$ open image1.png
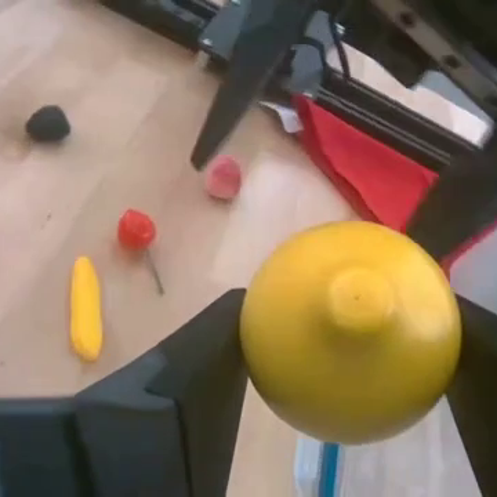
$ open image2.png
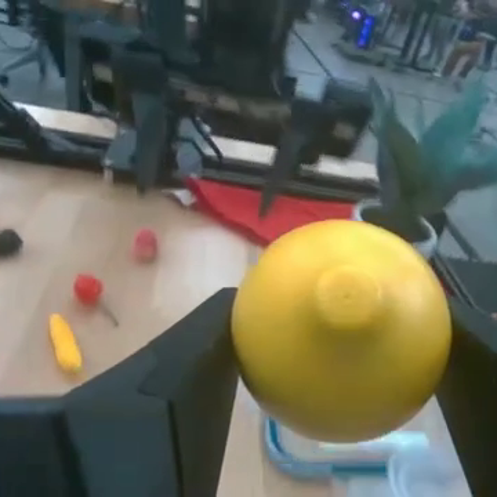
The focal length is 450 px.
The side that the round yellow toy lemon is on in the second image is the right.
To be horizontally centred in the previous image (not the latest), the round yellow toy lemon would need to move left.
